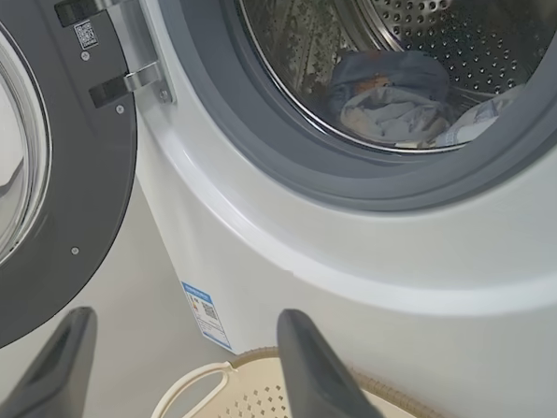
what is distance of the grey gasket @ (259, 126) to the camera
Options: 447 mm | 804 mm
447 mm

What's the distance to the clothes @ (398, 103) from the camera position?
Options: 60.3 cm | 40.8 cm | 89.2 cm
60.3 cm

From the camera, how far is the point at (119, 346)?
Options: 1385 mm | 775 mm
775 mm

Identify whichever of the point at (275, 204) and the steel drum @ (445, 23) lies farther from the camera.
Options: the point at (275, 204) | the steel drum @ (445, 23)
the steel drum @ (445, 23)

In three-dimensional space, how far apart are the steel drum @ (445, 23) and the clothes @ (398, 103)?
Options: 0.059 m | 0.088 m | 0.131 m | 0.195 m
0.131 m

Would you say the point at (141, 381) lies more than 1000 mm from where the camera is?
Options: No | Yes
No

